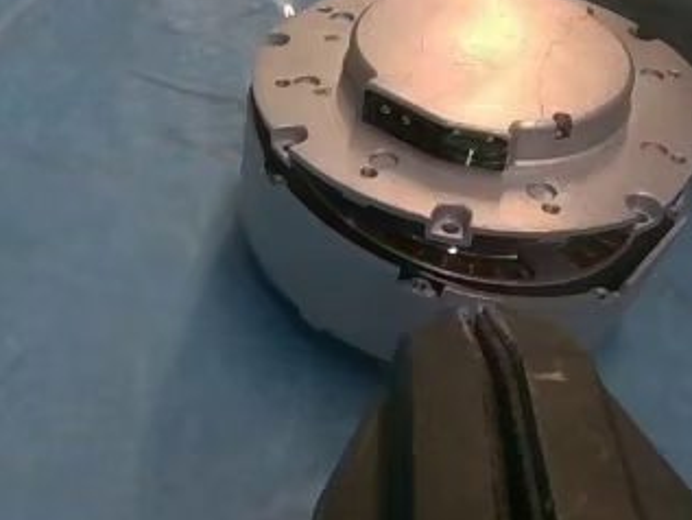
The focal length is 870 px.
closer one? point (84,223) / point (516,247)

Point (516,247) is closer to the camera.

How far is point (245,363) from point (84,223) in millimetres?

~49 millimeters

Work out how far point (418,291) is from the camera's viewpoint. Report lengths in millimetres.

147 millimeters or so.

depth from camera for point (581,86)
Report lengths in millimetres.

I'd estimate 154 millimeters.

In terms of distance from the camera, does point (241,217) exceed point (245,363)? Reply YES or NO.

YES

